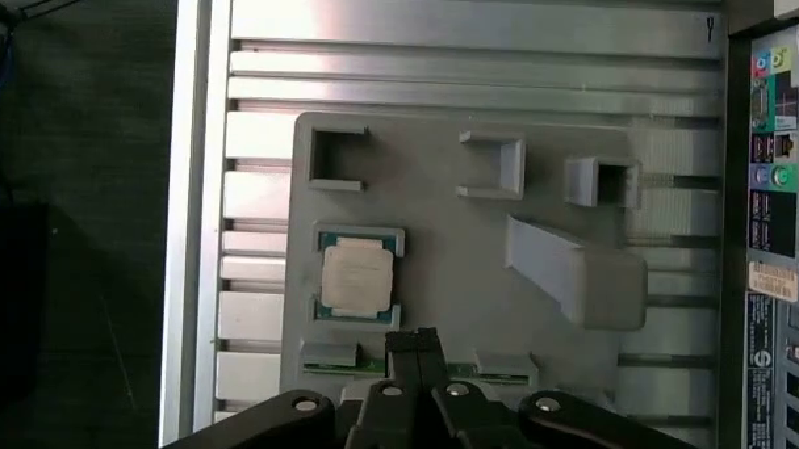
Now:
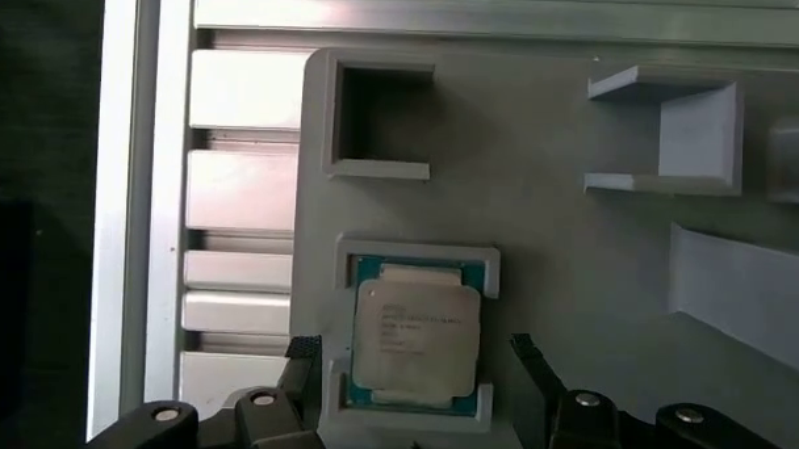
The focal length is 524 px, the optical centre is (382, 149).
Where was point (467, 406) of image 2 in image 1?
[385, 317]
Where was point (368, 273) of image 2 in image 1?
[330, 243]
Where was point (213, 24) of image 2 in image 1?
[240, 96]
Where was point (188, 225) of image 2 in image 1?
[224, 215]
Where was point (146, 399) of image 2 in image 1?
[199, 325]
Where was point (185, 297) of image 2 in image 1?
[223, 259]
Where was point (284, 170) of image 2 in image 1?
[283, 182]
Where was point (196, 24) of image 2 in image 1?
[229, 96]
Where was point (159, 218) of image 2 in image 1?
[207, 212]
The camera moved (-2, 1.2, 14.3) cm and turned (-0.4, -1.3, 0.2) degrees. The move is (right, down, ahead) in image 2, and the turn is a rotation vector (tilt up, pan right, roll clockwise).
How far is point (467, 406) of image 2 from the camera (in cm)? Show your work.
Match in image 1: (385, 317)
Lens distortion: small
Corrected for the turn = (385, 317) rotated by (0.4, 1.3, -0.2) degrees = (397, 313)
Disparity in y = 313 - 406 = -93 px
Pixels from centre = 313 - 149 = 164 px
Depth = (focal length · move down - pixels from centre · move ahead) / disparity = (524 · 1.2 - 164 · 14.3) / (-93) = (628.8 - 2345.2) / (-93) = -1716.4 / (-93) = 18.5 cm
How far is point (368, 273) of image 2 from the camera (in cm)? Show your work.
Match in image 1: (330, 243)
Lens distortion: small
Corrected for the turn = (330, 243) rotated by (0.4, 1.3, -0.2) degrees = (342, 239)
Disparity in y = 239 - 273 = -34 px
Pixels from centre = 239 - 149 = 90 px
Depth = (focal length · move down - pixels from centre · move ahead) / disparity = (524 · 1.2 - 90 · 14.3) / (-34) = (628.8 - 1287) / (-34) = -658.2 / (-34) = 19.4 cm
